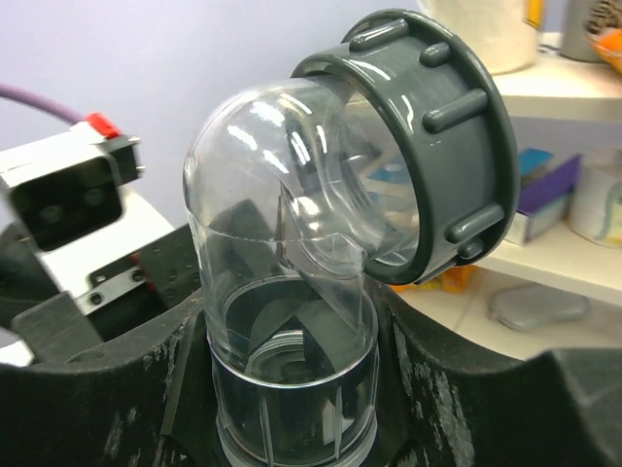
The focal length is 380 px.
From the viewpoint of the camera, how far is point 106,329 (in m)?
0.171

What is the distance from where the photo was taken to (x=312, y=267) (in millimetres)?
88

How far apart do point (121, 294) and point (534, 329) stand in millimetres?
639

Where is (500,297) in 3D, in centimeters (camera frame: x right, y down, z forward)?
(32.6, 10.8, 66.4)

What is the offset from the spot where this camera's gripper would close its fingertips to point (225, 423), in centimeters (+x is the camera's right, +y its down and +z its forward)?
(-1.9, 3.4, -4.1)

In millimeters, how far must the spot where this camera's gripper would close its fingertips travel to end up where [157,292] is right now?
76

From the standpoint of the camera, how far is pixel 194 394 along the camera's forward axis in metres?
0.102

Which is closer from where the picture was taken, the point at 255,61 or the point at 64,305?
the point at 64,305

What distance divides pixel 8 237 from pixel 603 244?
0.580m

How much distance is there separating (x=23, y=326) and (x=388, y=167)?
0.143 m

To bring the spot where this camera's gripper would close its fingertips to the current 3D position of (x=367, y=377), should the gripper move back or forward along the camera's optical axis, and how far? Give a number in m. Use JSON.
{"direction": "back", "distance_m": 0.046}

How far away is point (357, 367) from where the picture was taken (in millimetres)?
98

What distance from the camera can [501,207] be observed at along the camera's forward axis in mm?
90

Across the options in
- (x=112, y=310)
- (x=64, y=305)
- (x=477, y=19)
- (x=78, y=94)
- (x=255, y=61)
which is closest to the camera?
(x=64, y=305)

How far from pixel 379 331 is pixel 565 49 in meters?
0.475

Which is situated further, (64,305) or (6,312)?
(6,312)

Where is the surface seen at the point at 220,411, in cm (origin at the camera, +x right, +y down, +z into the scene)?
(-2.7, 5.1, 11.1)

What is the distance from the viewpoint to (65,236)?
6.54 inches

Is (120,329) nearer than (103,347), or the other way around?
(103,347)

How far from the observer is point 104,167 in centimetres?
16.4

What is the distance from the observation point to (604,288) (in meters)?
0.413

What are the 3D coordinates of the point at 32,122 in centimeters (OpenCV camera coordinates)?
(-33.9, -13.7, 45.5)

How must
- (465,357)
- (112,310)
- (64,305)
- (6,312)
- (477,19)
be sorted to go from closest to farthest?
(465,357) → (64,305) → (112,310) → (6,312) → (477,19)

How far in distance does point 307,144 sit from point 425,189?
27 mm

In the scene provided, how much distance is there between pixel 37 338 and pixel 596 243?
0.559 m

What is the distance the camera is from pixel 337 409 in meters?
0.100

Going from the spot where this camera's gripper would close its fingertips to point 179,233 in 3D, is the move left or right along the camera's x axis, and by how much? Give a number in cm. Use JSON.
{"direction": "left", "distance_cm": 6.1}
